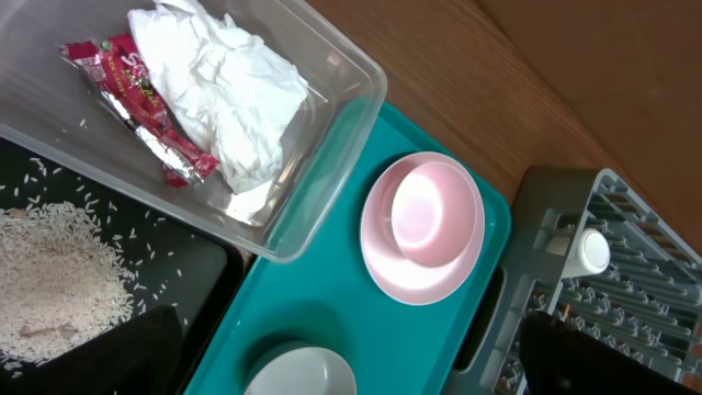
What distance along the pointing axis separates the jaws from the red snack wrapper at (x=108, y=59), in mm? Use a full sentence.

To be level with the red snack wrapper at (x=108, y=59), the gripper must still advance 219 millimeters.

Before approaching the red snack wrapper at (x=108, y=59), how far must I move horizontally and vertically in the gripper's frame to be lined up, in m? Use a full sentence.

To line the gripper up with the red snack wrapper at (x=108, y=59) in its own frame, it should move 0.188 meters left and 0.049 meters up.

